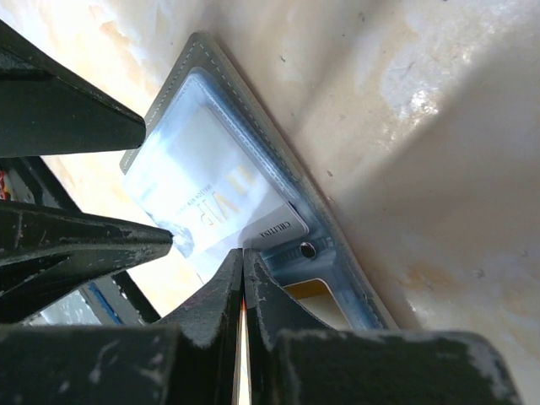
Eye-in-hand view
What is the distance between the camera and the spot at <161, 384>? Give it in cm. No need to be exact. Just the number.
3
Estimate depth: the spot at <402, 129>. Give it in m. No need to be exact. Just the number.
0.09
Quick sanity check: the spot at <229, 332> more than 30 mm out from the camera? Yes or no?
yes
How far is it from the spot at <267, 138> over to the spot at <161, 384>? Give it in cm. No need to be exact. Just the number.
10
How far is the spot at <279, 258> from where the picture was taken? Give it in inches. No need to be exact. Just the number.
5
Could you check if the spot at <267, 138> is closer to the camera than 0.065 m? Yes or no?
no
